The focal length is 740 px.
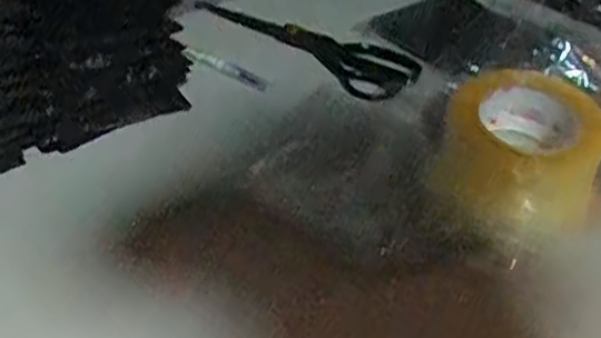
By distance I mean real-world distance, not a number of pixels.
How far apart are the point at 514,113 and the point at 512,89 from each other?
0.069 feet

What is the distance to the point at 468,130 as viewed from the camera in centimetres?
58.3

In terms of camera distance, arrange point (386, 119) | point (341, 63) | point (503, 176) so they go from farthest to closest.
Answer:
point (341, 63) → point (386, 119) → point (503, 176)

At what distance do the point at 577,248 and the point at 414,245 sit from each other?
114mm

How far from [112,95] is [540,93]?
0.348m

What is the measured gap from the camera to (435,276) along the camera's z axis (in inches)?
21.08

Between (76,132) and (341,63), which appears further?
(341,63)

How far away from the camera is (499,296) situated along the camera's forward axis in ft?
1.713

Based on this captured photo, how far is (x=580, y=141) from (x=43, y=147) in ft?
1.406

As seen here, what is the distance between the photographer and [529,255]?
52.6 cm

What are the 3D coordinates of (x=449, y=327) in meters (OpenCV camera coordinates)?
(0.105, 0.112, 0.522)

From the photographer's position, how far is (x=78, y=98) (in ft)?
1.863

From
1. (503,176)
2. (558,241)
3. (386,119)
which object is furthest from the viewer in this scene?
(386,119)

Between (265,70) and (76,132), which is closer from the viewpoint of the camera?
(76,132)

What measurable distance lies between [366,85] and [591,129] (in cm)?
20.3

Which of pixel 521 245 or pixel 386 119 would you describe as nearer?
pixel 521 245

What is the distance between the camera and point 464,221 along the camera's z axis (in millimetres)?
538

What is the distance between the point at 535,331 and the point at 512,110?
193mm

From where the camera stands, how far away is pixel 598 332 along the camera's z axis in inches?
19.63

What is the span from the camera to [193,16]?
78.2cm

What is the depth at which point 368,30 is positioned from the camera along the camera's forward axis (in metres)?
0.784

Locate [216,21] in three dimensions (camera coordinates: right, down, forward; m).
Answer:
(-0.089, -0.155, 0.772)

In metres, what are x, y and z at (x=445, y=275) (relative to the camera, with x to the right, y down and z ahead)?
(0.105, 0.077, 0.534)
